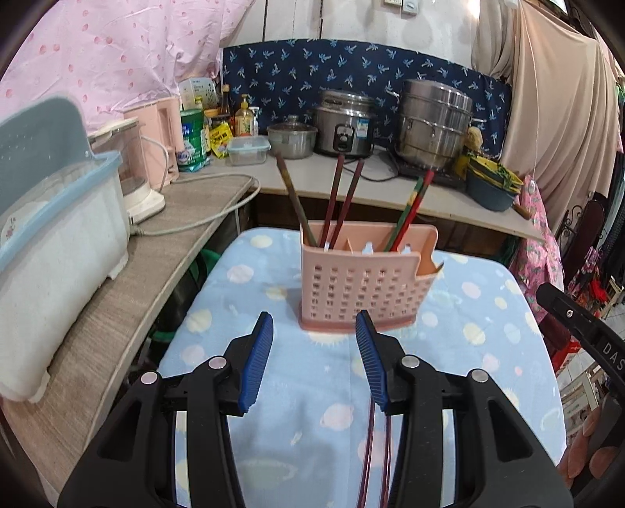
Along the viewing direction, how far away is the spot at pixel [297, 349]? Approx. 31.1 cm.
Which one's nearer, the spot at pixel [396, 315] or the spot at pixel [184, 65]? The spot at pixel [396, 315].
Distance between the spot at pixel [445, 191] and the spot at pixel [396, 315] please Approx. 62.4 cm.
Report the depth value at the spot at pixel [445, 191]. Approx. 74.1 cm.
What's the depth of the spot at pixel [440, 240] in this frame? Approx. 79.5 cm.
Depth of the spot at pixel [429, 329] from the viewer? Approx. 34.2 cm.
